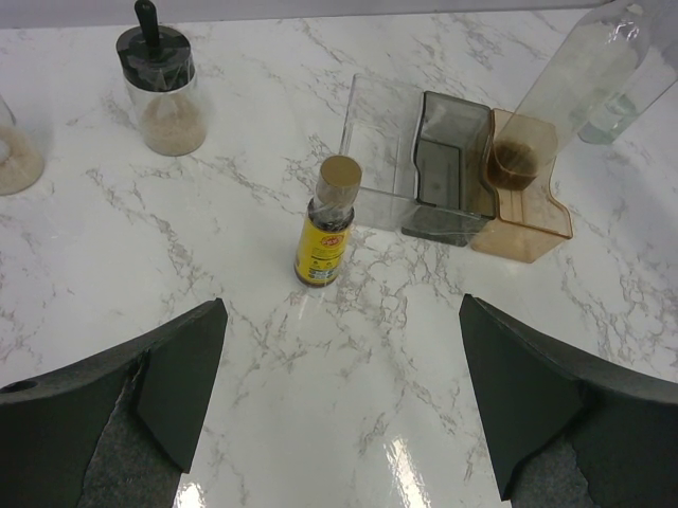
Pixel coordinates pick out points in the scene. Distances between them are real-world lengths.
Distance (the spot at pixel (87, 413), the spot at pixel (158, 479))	4 cm
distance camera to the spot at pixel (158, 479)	10 cm
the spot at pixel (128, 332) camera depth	35 cm
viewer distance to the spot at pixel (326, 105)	52 cm
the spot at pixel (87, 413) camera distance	7 cm
